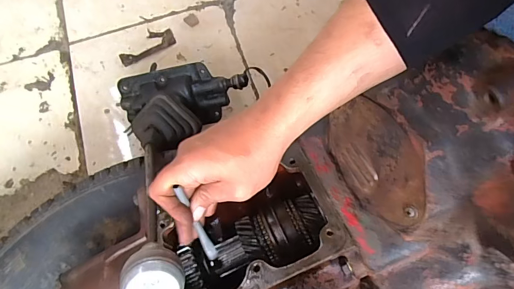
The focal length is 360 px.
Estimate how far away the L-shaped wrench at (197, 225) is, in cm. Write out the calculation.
Opposite edges: (174, 185), (215, 259)
True size across the view ≈ 8.8 cm
Size in the image = sqrt((215 - 174)^2 + (259 - 185)^2) = 85 px
Depth = focal length * true size / size in the image = 360 * 8.8 / 85 = 37.3 cm
